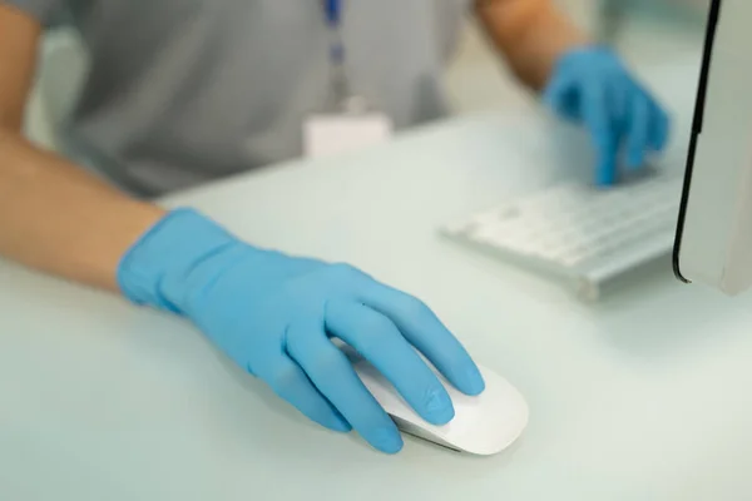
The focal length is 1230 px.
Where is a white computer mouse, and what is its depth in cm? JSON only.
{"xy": [470, 412], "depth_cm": 70.4}
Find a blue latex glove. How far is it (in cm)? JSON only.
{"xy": [301, 325], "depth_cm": 72.2}
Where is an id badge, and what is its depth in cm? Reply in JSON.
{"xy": [345, 133], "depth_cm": 116.2}
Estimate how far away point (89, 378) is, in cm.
76.6
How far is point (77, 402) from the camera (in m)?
0.75
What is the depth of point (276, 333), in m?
0.73
